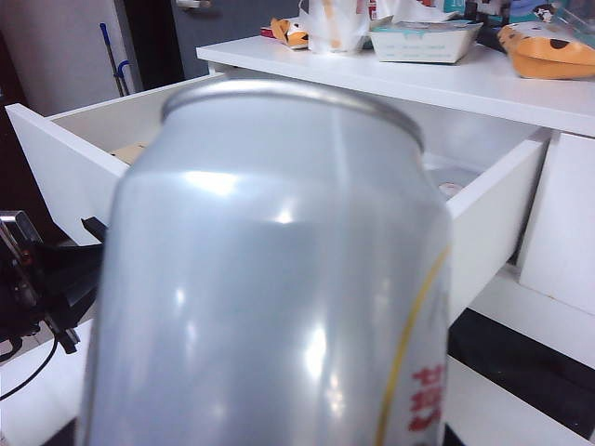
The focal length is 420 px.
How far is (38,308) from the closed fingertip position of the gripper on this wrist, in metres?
0.369

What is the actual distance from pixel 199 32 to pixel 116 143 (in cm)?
98.4

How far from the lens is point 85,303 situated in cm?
41.5

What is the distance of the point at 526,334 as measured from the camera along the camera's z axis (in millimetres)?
526

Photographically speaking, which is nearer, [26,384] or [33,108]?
[26,384]

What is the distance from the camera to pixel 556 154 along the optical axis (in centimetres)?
41.1

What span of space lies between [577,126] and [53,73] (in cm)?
218.3

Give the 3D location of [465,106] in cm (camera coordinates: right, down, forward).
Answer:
(17.4, -12.4, 45.5)

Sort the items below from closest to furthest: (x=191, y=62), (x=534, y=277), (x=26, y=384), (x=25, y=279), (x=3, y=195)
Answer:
(x=25, y=279) → (x=534, y=277) → (x=26, y=384) → (x=191, y=62) → (x=3, y=195)

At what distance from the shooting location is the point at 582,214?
417 millimetres

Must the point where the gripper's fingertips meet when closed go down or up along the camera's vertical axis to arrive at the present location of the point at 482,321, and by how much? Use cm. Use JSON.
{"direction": "down", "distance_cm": 9.6}

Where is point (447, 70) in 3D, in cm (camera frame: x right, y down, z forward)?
(18.4, -19.3, 54.1)

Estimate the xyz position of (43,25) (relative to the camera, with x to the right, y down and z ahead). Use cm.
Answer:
(-113.7, -85.9, 185.0)

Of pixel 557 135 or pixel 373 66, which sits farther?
pixel 373 66

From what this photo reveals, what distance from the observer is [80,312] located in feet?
1.352

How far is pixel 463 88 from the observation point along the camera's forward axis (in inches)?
18.41

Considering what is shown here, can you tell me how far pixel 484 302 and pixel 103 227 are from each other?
0.473m

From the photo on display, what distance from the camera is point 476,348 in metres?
0.594

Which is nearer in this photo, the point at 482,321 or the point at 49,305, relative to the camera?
the point at 49,305

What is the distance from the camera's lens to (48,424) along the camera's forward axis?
504 millimetres

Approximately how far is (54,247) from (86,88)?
196.9 centimetres

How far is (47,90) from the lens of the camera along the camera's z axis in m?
1.963

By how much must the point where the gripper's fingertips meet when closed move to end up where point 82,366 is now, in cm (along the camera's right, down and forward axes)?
(-29.0, 16.0, 48.0)

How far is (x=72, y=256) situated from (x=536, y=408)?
1.897 feet

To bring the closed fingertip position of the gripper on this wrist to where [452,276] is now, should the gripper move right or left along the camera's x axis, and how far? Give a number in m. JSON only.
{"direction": "right", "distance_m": 0.150}

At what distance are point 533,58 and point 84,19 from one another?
2083 millimetres

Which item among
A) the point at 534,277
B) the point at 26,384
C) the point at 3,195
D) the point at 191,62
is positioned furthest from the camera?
the point at 3,195
